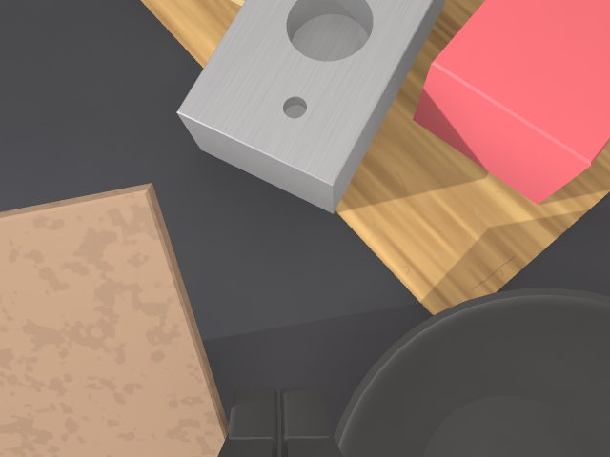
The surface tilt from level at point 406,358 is 60°.
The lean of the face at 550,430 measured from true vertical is 90°.
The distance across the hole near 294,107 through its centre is 0.9 cm.
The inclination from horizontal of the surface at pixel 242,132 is 0°.
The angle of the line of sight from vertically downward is 14°.
